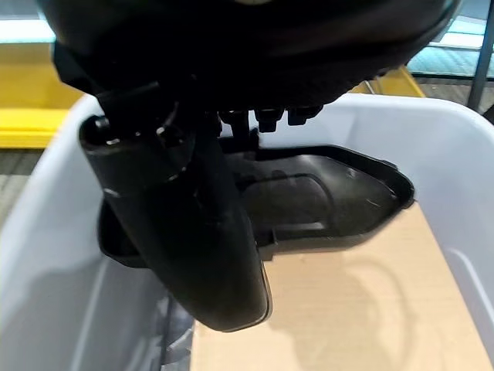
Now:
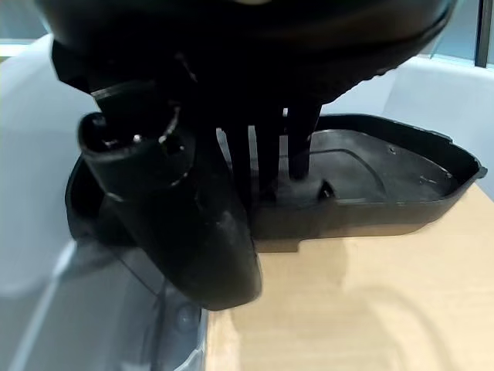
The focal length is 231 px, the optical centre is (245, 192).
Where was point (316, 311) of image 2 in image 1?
[267, 327]
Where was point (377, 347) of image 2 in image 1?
[304, 351]
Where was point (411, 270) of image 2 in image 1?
[341, 294]
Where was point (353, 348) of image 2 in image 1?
[287, 352]
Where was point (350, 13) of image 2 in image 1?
on the gripper
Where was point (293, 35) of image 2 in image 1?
on the gripper
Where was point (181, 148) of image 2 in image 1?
on the gripper
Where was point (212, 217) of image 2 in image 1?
on the gripper
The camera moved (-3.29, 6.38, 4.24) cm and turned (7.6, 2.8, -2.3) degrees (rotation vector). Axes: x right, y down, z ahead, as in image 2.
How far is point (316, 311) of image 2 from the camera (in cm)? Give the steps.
Match in image 1: (267, 327)
Lens distortion: small
Corrected for the turn = (267, 327) rotated by (-7.6, -2.8, 2.3) degrees = (251, 372)
Shift in x = 251 - 316 = -65 px
Pixels from centre = 251 - 245 = 6 px
Depth = (focal length * move right - pixels from centre * move ahead) / shift = (231 * (-3.29) - 6 * 4.24) / (-65) = (-759.99 - 25.44) / (-65) = -785.43 / (-65) = 12.1 cm
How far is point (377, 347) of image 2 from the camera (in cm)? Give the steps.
Match in image 1: (304, 351)
Lens distortion: small
Corrected for the turn = (304, 351) rotated by (-7.6, -2.8, 2.3) degrees = (290, 401)
Shift in x = 290 - 377 = -87 px
Pixels from centre = 290 - 245 = 45 px
Depth = (focal length * move right - pixels from centre * move ahead) / shift = (231 * (-3.29) - 45 * 4.24) / (-87) = (-759.99 - 190.8) / (-87) = -950.79 / (-87) = 10.9 cm
